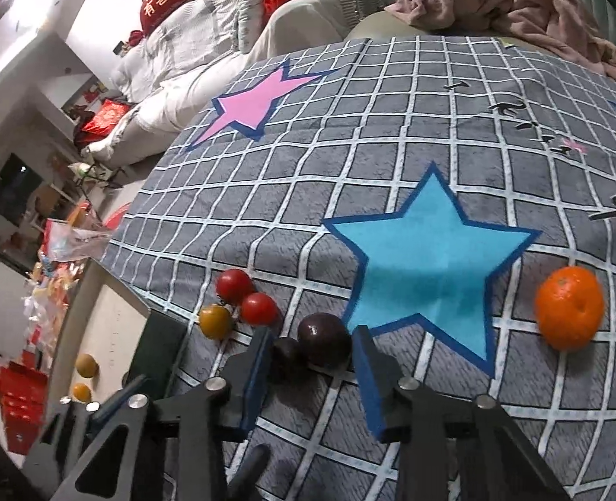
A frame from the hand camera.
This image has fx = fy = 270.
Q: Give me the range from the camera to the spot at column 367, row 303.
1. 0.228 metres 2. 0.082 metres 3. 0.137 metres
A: 3. 0.137 metres
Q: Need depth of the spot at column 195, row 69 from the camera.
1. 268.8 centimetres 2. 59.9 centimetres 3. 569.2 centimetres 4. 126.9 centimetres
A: 4. 126.9 centimetres
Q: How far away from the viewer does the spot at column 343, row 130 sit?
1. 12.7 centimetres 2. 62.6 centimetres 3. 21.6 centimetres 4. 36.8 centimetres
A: 3. 21.6 centimetres
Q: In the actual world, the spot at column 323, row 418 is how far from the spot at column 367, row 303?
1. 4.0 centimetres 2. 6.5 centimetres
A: 2. 6.5 centimetres
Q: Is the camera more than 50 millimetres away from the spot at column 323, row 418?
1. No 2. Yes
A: 2. Yes
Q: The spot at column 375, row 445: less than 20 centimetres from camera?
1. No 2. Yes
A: 2. Yes
